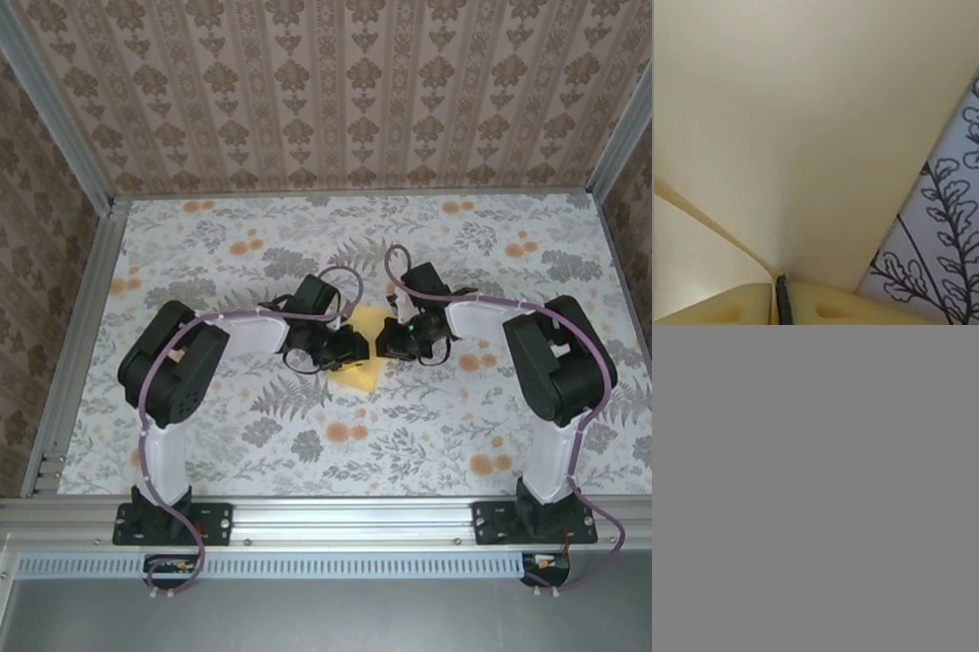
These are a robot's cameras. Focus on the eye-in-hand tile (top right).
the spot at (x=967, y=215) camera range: 8 cm
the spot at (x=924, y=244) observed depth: 8 cm
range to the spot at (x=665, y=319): 8 cm
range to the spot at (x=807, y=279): 9 cm
